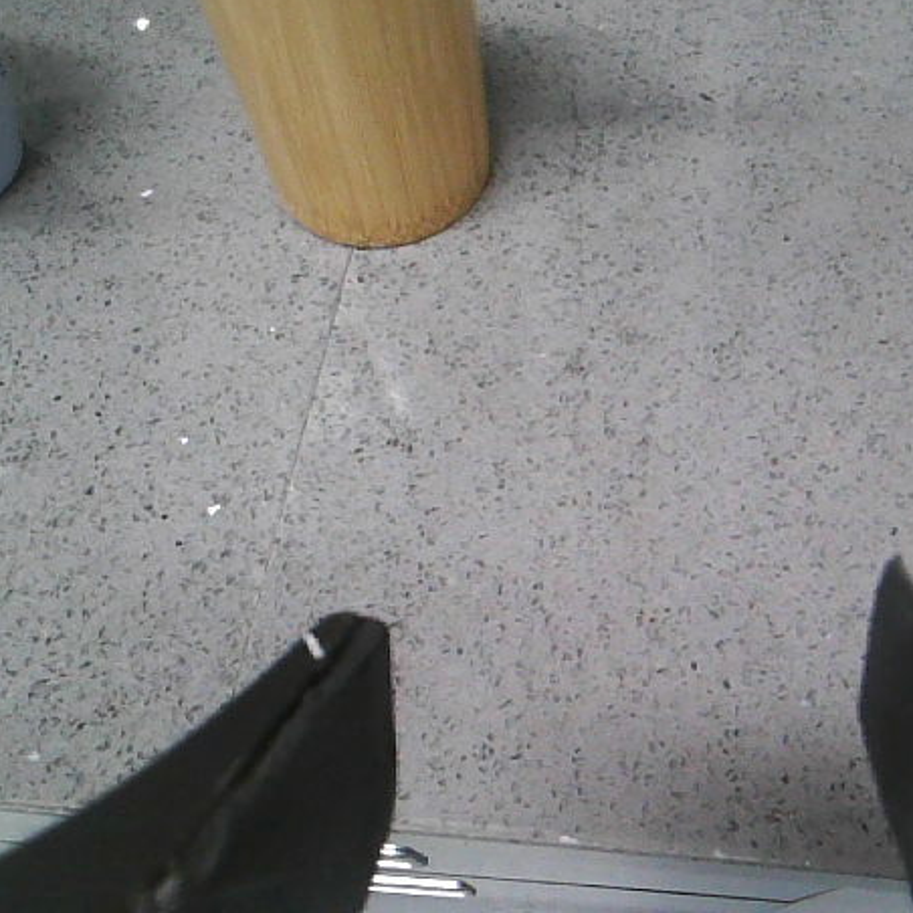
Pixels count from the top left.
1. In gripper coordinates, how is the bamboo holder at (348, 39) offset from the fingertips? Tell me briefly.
Move 74mm left, 68mm up and 193mm forward.
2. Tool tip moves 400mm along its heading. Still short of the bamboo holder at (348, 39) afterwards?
nope
